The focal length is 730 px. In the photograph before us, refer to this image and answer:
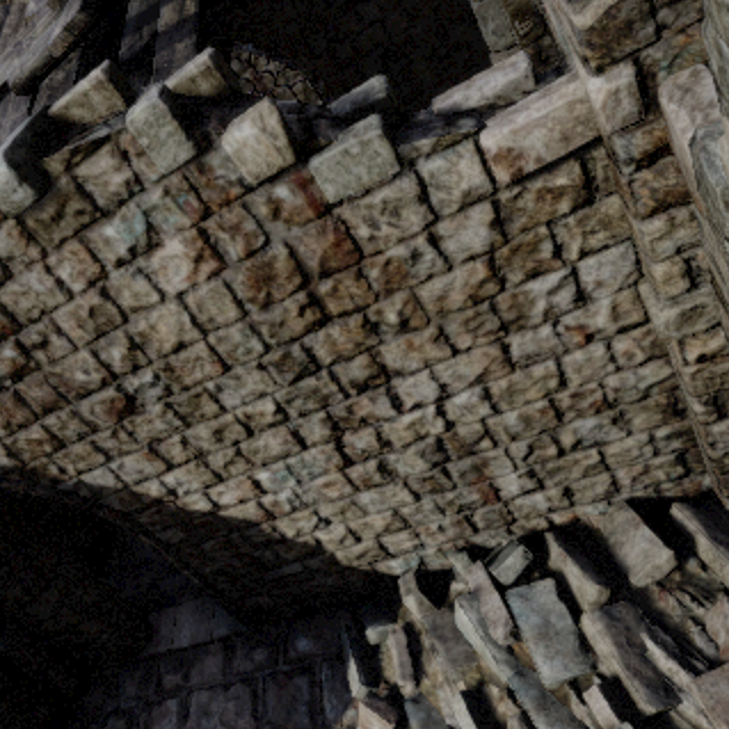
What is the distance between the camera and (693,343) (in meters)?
5.79

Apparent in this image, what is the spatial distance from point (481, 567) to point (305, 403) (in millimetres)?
2663

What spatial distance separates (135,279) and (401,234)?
2.03m

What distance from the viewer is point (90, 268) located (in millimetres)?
5446

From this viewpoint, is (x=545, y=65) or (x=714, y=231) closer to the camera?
(x=714, y=231)

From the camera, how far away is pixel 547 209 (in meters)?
5.34

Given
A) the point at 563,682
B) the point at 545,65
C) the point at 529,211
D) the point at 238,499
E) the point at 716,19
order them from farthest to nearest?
the point at 545,65
the point at 238,499
the point at 563,682
the point at 529,211
the point at 716,19

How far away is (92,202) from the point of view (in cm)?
510

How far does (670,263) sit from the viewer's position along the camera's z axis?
5.29 metres

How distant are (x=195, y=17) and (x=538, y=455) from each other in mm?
6421

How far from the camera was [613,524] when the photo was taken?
754cm

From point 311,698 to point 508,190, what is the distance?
6210 mm

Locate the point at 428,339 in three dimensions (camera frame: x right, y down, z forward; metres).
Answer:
(0.45, -0.19, 6.09)

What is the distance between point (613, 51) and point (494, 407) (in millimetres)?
3150

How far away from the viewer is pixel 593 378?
6494 mm

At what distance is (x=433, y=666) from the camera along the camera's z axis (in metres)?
7.60

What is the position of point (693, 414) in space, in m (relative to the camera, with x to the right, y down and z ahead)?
(2.55, 0.43, 6.54)

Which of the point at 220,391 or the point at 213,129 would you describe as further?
the point at 220,391

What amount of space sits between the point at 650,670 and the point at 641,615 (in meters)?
0.49

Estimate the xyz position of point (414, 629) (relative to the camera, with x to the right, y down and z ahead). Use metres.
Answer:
(0.49, 2.94, 8.19)

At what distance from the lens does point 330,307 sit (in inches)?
228

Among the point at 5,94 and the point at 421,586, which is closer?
the point at 421,586

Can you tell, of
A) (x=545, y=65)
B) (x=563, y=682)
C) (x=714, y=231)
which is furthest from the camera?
(x=545, y=65)
